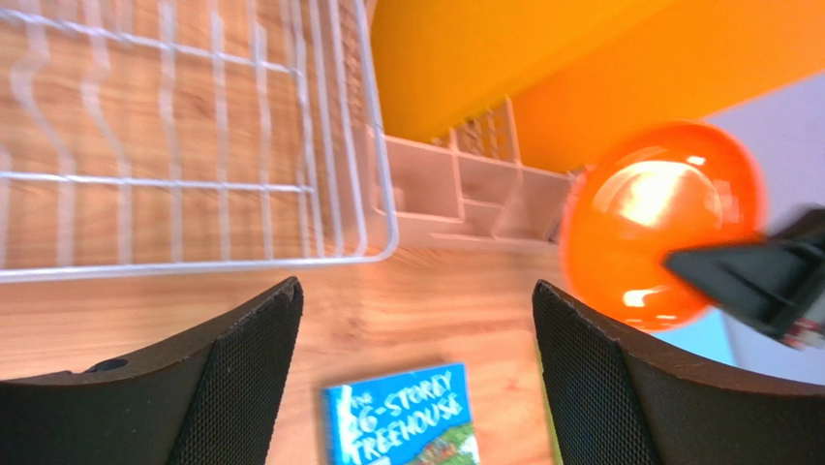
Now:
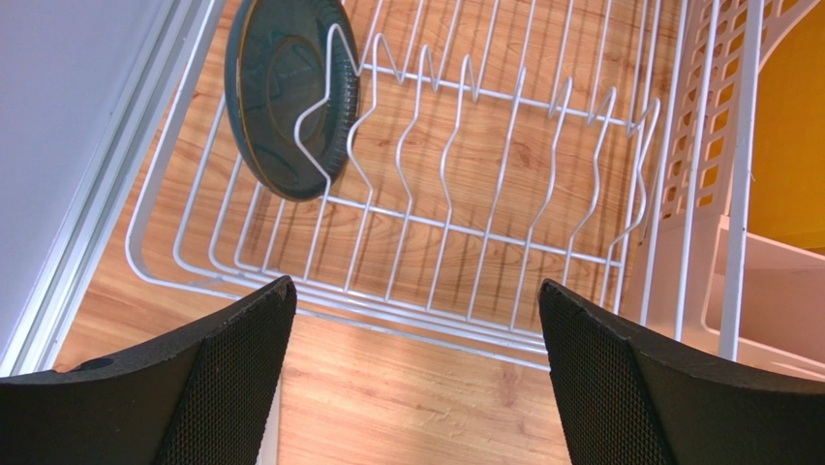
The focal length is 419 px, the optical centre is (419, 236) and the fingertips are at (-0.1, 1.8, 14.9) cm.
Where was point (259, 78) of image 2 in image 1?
out of view
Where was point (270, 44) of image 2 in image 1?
out of view
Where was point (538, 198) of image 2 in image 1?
[224, 145]
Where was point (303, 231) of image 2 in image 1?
out of view
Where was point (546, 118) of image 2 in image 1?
[214, 69]
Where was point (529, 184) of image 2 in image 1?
[212, 134]
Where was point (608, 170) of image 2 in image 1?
[283, 114]
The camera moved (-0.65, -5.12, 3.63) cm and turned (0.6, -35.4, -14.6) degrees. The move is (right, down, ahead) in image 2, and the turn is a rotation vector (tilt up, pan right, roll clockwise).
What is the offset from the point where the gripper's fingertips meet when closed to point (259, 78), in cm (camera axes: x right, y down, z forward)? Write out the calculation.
Match in image 1: out of view, so can't triangulate
Estimated depth ≈ 24.5 cm
Right of the camera = (x − centre x) × depth ÷ focal length = (259 − 419) × 24.5 ÷ 419 = -9.4 cm
Down from the camera = (y − centre y) × depth ÷ focal length = (78 − 236) × 24.5 ÷ 419 = -9.2 cm
From the fingertips = (right, down, depth) − fingertips = (-9.4, -9.2, 24.5) − (-0.1, 1.8, 14.9) = (-9.3, -11.0, 9.6) cm
Between the fingers? no
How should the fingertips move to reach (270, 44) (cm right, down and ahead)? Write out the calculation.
Match in image 1: out of view, so can't triangulate
Estimated depth ≈ 25.1 cm
Right of the camera = (x − centre x) × depth ÷ focal length = (270 − 419) × 25.1 ÷ 419 = -8.9 cm
Down from the camera = (y − centre y) × depth ÷ focal length = (44 − 236) × 25.1 ÷ 419 = -11.5 cm
From the fingertips = (right, down, depth) − fingertips = (-8.9, -11.5, 25.1) − (-0.1, 1.8, 14.9) = (-8.8, -13.3, 10.2) cm
Between the fingers? no
